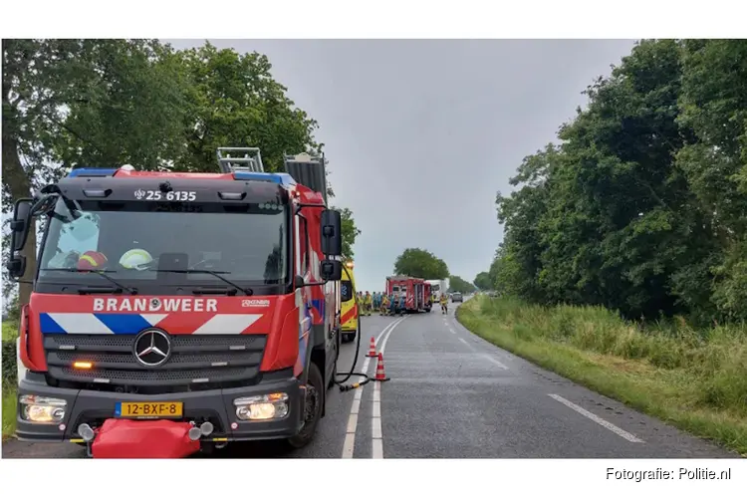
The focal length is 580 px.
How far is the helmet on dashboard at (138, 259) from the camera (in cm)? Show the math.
Opposite edges: (120, 256), (152, 261)
Physical size ≈ 29.5 cm
Size in pixels = √((152 - 120)² + (261 - 256)²) = 32 px
Distance = focal length × physical size / size in pixels = 580 × 29.5 / 32 = 534.7 cm
